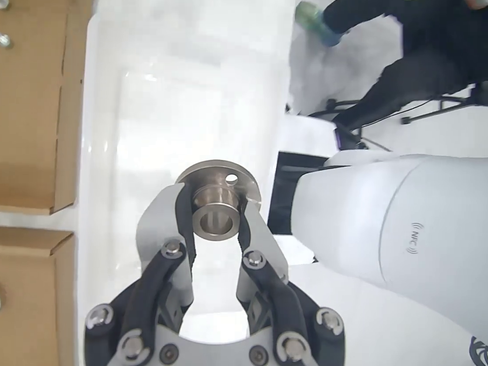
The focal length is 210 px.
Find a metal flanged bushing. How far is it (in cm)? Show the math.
Pixel: (219, 185)
Opposite edges: (209, 161), (235, 234)
Apparent size = sqrt((235 - 209)^2 + (234 - 161)^2) = 77 px
Real size ≈ 4.9 cm
Depth = focal length * real size / apparent size = 210 * 4.9 / 77 = 13.4 cm
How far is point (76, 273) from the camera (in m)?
0.291
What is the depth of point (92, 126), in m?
0.267
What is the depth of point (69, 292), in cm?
27.2
